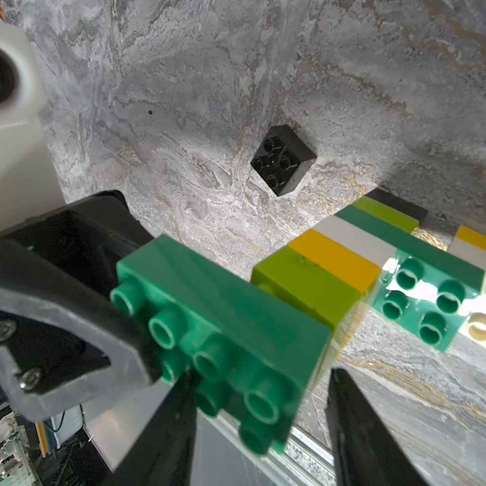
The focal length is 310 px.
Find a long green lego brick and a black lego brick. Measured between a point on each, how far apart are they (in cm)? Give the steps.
Long green lego brick: pixel (223, 330), depth: about 7.9 cm
Black lego brick: pixel (282, 161), depth: about 20.1 cm
Difference across the image: about 6.2 cm
Depth difference = 20.1 - 7.9 = 12.2 cm
Distance = sqrt(difference across the image^2 + depth difference^2) = sqrt(6.2^2 + 12.2^2) = 13.7 cm
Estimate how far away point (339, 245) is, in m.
0.122
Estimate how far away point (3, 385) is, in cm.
12.7
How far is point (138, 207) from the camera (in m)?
0.372
